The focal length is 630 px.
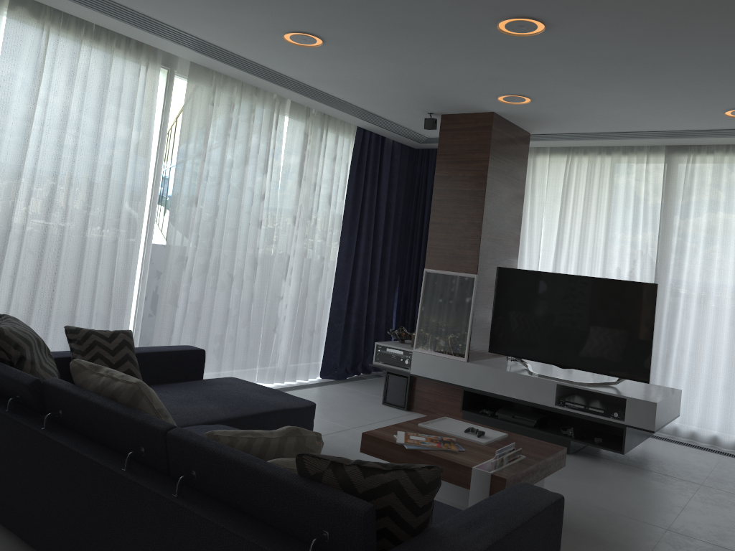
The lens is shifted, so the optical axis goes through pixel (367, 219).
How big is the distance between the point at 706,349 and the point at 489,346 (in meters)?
1.93

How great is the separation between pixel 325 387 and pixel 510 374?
6.13 ft

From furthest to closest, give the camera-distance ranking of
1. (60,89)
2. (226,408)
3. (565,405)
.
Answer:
(565,405)
(60,89)
(226,408)

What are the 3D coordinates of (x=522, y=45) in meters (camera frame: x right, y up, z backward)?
(0.89, 1.00, -3.65)

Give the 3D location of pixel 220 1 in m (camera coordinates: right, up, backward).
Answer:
(-0.81, 1.20, -3.49)

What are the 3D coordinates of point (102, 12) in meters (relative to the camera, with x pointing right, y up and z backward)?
(-1.62, 1.26, -3.88)

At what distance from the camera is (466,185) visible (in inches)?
208

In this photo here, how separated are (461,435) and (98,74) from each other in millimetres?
3277

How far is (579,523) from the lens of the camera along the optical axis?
3.28 m

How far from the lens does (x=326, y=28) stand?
373 cm

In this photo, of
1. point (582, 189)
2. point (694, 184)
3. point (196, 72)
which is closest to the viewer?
point (196, 72)

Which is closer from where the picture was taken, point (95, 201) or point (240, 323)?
point (95, 201)

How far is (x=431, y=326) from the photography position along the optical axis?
5297 millimetres

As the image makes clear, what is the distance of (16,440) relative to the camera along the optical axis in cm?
250

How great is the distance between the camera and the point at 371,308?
6.80 metres

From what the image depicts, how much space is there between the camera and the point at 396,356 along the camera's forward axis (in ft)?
18.1

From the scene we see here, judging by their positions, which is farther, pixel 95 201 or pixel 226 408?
pixel 95 201

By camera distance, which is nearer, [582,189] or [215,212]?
[215,212]

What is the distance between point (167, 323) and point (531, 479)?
2.91 meters

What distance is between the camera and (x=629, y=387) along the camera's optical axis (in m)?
4.74

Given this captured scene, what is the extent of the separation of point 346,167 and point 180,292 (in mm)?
2243

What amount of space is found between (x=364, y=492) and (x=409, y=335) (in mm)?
4077

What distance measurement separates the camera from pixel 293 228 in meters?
5.74
